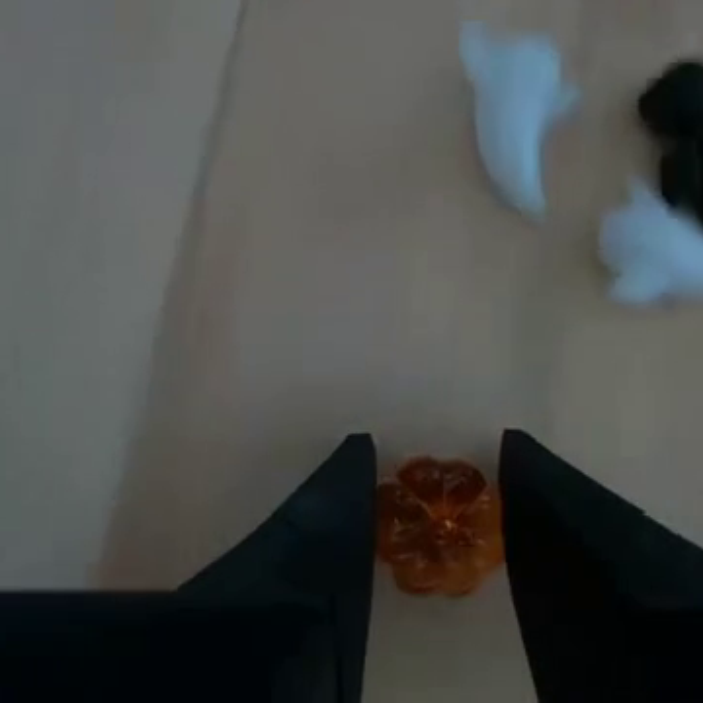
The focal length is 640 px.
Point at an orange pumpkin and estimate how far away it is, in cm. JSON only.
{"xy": [440, 526], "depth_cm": 10.1}
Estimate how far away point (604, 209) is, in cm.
11.9
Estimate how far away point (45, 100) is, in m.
0.114
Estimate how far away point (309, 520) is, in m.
0.074
